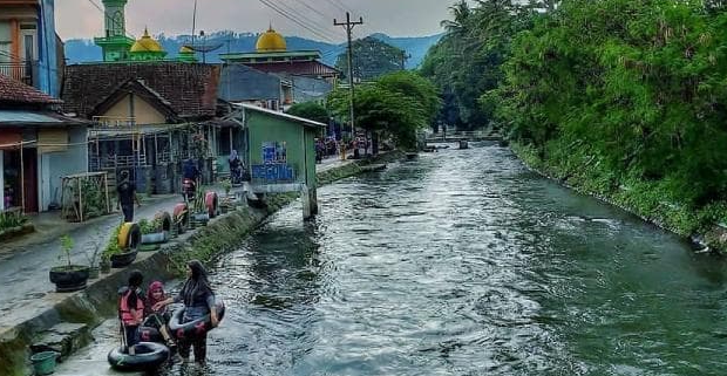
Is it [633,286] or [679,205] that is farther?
[679,205]

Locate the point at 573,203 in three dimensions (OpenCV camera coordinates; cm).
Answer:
(903, 65, 3346)

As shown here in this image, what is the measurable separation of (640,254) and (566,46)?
58.8 feet

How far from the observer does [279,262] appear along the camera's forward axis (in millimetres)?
22272

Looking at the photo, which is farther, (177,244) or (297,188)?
(297,188)

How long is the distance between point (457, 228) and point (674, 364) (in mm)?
14769

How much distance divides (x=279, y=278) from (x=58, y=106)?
14821mm

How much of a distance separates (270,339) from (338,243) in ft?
35.2

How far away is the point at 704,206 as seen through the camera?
2314 cm

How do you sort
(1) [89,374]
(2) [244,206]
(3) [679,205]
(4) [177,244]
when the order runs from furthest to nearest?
(2) [244,206] → (3) [679,205] → (4) [177,244] → (1) [89,374]

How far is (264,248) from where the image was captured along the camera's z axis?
24719mm

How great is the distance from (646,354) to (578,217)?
54.1ft

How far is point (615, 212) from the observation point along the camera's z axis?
29870 mm

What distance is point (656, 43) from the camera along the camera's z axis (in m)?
22.2

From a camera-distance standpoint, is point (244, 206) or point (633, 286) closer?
point (633, 286)

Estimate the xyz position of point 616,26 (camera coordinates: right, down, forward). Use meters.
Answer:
(10.66, -6.84, 32.87)

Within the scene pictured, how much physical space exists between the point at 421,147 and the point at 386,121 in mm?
17137

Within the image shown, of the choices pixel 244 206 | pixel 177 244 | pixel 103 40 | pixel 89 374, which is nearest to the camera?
pixel 89 374

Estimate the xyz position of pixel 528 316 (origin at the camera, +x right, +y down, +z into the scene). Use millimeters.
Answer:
(3288, 2576, 15588)

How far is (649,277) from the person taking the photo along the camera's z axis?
1857cm

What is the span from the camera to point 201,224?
24.4 meters

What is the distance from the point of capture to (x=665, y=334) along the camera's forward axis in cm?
1401

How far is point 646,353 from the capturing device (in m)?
13.0
